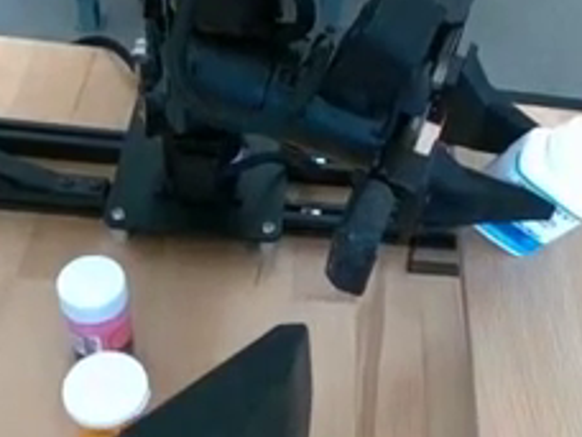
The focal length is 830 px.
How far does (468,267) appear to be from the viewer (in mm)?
443

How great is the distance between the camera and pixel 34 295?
595mm

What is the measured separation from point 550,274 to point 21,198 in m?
0.387

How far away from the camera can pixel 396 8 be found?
377mm

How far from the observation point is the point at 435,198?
0.411m

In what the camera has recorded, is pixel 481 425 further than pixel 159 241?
No

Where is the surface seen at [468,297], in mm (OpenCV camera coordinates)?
(95, 42, 430)

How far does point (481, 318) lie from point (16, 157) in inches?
15.96

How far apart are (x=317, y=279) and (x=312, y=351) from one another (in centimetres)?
6.2

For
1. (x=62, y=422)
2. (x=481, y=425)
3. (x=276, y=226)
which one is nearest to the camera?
(x=481, y=425)

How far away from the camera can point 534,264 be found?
17.57 inches

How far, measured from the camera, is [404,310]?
601 millimetres

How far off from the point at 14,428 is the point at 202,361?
119 mm

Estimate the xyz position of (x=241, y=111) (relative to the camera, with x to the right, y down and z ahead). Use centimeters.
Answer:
(-2.2, -5.2, 41.1)

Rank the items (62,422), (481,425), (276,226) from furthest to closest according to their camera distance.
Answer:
(276,226)
(62,422)
(481,425)

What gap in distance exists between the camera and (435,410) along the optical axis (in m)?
0.549

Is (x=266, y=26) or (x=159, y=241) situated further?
(x=159, y=241)

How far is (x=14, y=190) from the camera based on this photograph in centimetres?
62.5

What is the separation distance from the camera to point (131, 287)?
0.604 meters

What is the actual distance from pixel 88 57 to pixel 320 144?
0.406 m

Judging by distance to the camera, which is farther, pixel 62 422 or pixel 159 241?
pixel 159 241

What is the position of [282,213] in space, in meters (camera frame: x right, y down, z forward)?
(-0.004, -0.004, 0.619)

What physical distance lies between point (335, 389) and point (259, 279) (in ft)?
0.342
